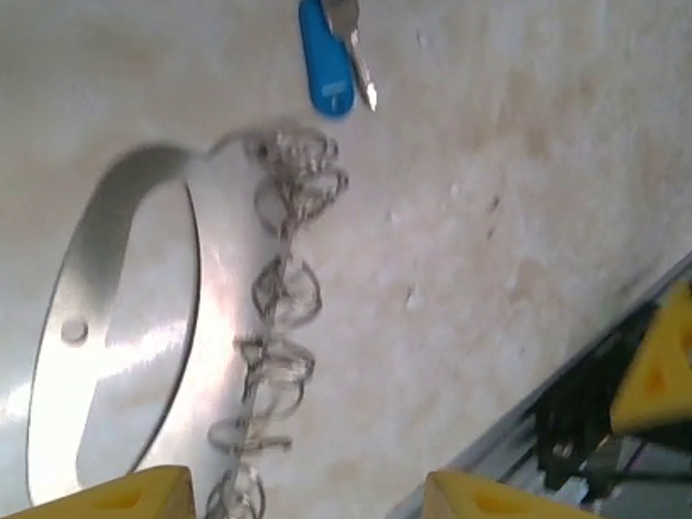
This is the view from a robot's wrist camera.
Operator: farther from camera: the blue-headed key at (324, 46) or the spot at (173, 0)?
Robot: the blue-headed key at (324, 46)
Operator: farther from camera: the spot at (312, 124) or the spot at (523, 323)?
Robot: the spot at (523, 323)
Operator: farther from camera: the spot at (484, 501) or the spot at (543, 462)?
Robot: the spot at (543, 462)
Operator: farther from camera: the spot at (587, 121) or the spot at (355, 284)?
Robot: the spot at (587, 121)
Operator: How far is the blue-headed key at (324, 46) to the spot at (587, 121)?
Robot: 0.246 m
